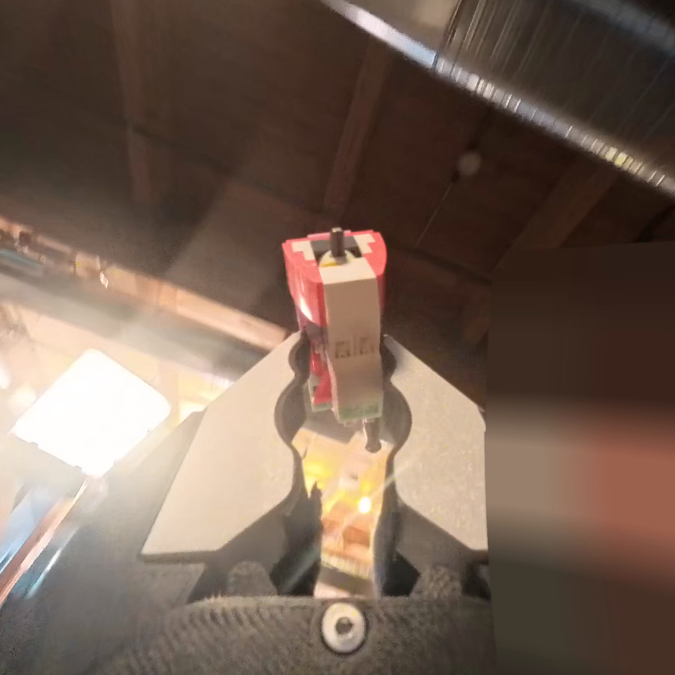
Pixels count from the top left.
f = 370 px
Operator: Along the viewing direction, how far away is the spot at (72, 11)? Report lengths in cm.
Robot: 230.5 cm
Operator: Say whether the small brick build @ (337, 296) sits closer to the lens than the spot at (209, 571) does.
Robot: no
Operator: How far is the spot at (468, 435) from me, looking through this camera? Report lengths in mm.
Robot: 85 mm
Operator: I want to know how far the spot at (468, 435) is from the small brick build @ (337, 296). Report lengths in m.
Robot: 0.052 m
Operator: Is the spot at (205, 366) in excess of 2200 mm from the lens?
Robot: yes
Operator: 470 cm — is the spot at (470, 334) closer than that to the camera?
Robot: yes
